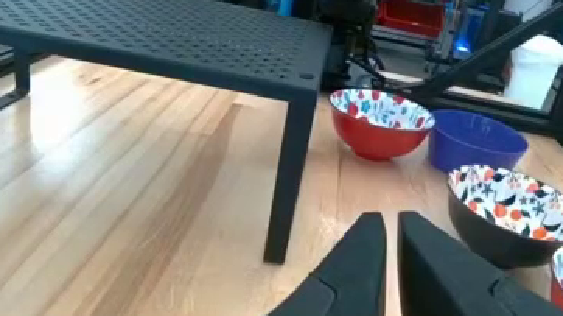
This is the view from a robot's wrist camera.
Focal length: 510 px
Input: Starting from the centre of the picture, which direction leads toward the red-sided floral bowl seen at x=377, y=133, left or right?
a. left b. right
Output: b.
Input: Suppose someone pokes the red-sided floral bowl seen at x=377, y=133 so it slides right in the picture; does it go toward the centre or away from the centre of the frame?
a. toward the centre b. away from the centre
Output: b.
